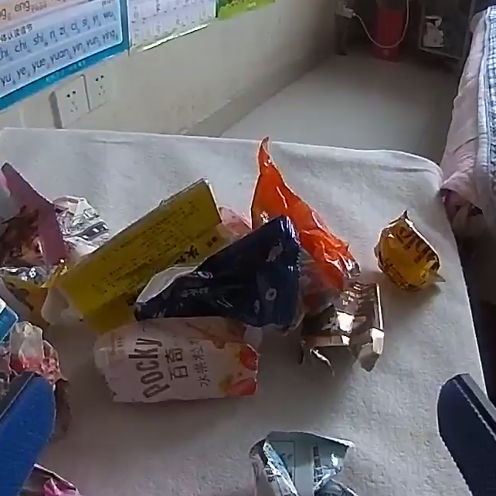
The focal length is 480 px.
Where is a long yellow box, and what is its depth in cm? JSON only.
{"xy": [137, 261], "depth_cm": 29.1}
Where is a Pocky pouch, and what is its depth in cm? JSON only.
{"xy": [183, 358], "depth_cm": 26.2}
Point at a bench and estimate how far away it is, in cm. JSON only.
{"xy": [182, 487], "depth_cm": 23.7}
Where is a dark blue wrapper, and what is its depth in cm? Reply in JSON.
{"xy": [237, 280], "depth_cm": 28.5}
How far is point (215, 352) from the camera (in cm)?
26.6
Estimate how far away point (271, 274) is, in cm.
26.6
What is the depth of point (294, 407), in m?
0.28
